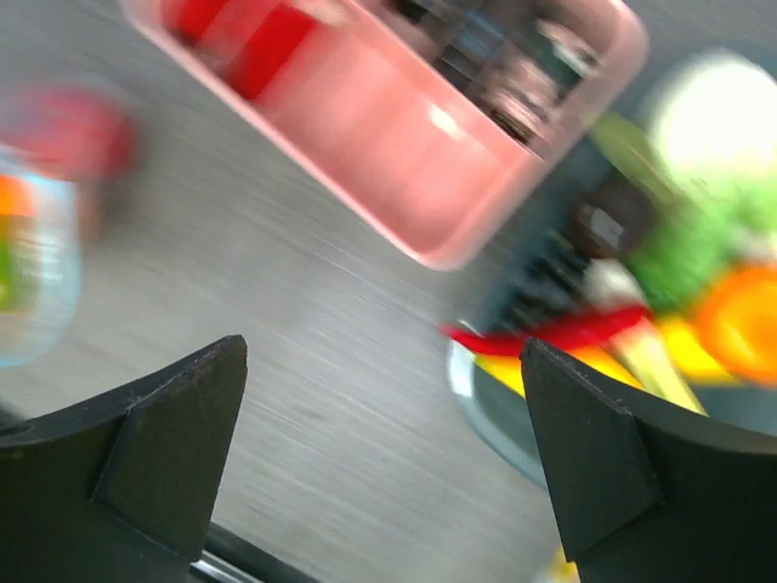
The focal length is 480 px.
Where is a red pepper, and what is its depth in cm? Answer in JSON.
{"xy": [591, 328], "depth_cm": 36.7}
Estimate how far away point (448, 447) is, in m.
0.461
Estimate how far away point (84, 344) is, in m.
0.456
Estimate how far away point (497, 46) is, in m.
0.351
